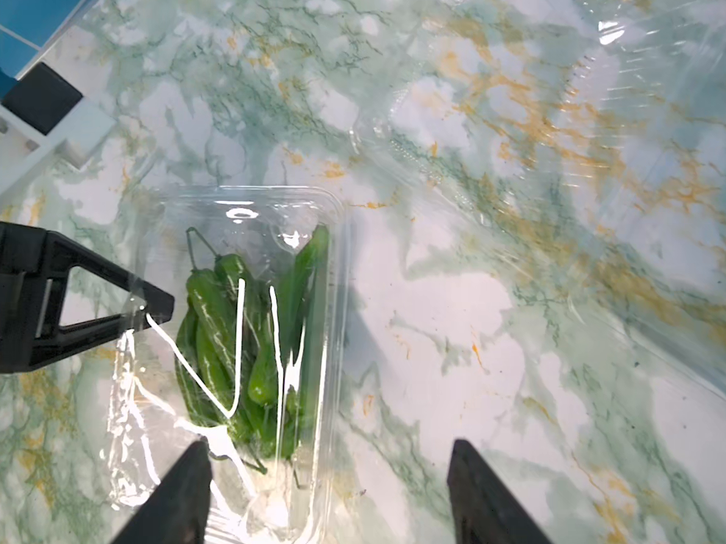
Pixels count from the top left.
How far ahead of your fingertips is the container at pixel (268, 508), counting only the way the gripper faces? 9.1cm.
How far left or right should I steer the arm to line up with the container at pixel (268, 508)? Left by 2.9cm.
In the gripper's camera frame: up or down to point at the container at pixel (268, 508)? Down.
